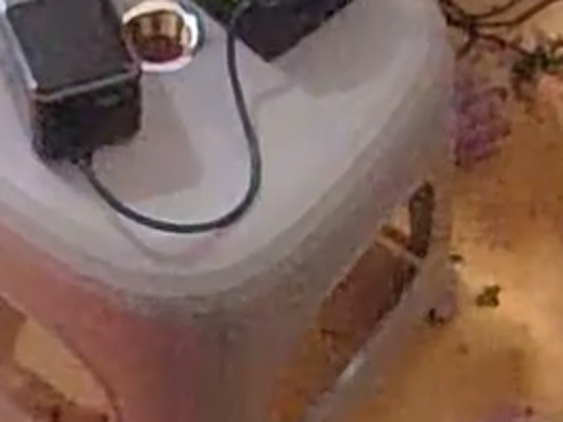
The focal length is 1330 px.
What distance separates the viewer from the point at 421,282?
96.7cm

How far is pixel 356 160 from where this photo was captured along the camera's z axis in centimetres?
62.9

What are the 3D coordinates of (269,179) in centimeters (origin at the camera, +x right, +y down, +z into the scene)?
(-0.5, -1.5, 62.6)

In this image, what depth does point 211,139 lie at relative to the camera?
2.059 feet

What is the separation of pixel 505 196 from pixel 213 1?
0.39 m

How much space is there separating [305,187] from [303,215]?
0.01 m

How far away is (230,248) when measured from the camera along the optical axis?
23.58 inches

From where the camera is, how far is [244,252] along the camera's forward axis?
0.60 m

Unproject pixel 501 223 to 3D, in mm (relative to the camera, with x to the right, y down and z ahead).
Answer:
(160, 9, 980)

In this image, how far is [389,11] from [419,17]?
0.61 inches

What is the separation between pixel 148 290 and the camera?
606 mm

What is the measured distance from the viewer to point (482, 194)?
0.99 metres

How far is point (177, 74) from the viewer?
671 mm

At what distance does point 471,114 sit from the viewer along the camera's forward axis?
1011 mm

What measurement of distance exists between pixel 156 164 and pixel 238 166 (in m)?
0.04

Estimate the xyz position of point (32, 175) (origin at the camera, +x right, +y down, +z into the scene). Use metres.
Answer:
(-0.116, -0.017, 0.617)
